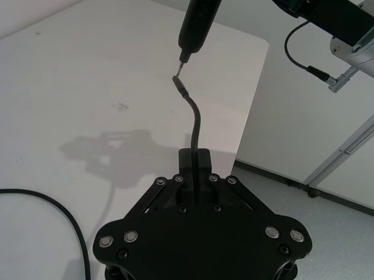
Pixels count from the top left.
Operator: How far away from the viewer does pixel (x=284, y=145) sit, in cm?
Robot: 113.7
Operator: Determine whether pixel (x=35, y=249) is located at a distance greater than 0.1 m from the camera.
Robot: yep
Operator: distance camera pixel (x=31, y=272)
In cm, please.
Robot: 23.5
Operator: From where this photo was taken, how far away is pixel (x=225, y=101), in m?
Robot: 0.469
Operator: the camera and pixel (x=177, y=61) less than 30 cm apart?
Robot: nope
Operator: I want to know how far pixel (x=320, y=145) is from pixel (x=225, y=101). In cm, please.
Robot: 80.5
